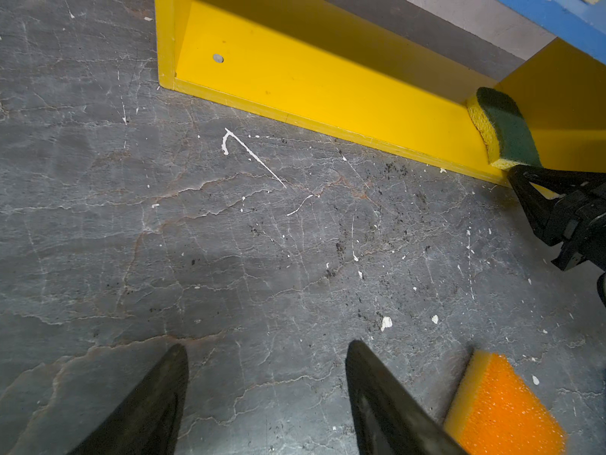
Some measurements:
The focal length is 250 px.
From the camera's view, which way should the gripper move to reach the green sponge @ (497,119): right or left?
right
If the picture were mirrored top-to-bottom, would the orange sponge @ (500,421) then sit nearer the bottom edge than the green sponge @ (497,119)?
no
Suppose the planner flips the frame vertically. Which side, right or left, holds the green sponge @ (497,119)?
right
